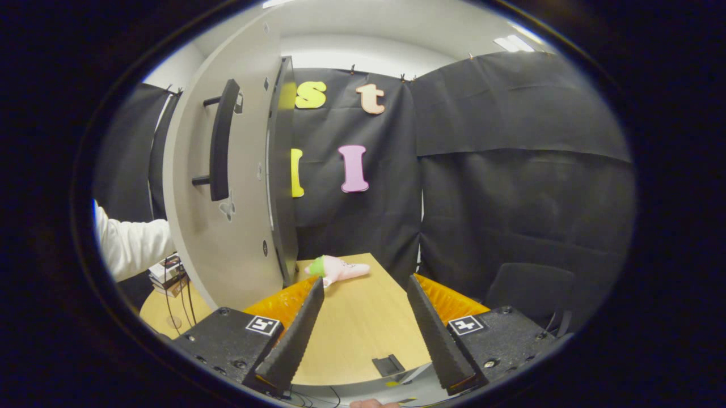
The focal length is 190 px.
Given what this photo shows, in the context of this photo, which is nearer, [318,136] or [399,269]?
[318,136]

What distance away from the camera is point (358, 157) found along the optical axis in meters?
0.558

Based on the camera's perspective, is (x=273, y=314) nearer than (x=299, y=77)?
Yes

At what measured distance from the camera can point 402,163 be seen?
626 mm

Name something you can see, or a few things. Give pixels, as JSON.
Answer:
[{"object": "white sleeve", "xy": [130, 246]}, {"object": "wooden table", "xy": [363, 334]}]

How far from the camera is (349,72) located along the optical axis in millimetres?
496

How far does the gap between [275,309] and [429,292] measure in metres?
0.098

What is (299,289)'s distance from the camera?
11.4 centimetres

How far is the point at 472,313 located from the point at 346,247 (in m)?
0.551

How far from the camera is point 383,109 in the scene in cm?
56.1

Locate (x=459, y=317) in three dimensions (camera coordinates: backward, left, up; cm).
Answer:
(-7.2, -5.2, -6.7)

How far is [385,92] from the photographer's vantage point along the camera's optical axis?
55.4 cm

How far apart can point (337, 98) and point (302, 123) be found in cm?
16.0

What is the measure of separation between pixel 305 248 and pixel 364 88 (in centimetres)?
66.7

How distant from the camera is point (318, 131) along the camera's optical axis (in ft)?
1.672

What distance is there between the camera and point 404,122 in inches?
23.74

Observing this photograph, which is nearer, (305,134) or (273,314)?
(273,314)

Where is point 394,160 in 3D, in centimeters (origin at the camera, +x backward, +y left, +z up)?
(-61.6, -10.8, 19.4)
